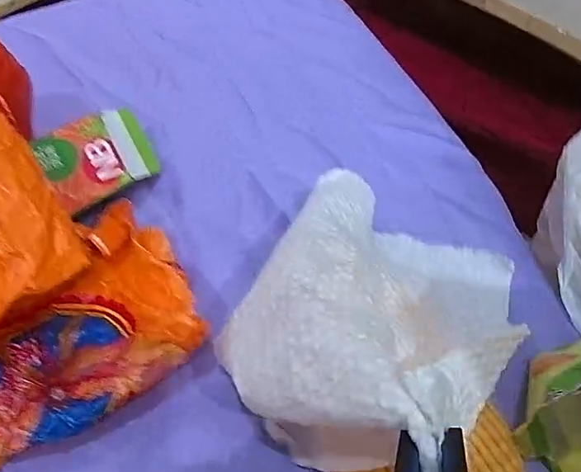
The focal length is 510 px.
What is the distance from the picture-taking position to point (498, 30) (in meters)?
0.478

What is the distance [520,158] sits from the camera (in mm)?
470

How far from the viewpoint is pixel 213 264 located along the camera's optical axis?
217 mm

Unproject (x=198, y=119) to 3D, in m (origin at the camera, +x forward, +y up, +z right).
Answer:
(0.285, 0.067, -0.055)

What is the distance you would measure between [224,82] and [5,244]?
19.0 centimetres

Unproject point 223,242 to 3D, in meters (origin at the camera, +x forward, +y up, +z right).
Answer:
(0.226, -0.002, -0.030)

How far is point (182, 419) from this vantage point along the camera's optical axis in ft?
0.561

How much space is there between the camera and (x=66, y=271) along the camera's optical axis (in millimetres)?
170

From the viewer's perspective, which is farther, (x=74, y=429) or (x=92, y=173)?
(x=92, y=173)

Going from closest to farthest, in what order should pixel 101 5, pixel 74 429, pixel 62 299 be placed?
pixel 74 429 → pixel 62 299 → pixel 101 5

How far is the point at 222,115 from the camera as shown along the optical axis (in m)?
0.288

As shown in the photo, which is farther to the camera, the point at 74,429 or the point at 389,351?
the point at 74,429

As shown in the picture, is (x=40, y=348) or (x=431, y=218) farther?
(x=431, y=218)

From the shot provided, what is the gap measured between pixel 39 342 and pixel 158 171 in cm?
10.5

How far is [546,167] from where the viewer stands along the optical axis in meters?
0.445

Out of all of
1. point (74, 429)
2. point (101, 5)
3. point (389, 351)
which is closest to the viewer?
point (389, 351)

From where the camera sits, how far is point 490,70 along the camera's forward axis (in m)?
0.493

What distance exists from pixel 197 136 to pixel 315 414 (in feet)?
0.632

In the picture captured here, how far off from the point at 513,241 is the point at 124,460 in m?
0.204

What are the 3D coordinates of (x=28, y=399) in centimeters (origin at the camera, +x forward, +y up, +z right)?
(15.6, -5.1, -9.6)

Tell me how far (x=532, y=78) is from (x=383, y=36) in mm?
176

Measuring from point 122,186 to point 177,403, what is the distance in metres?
0.105

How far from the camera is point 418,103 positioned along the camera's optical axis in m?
0.312
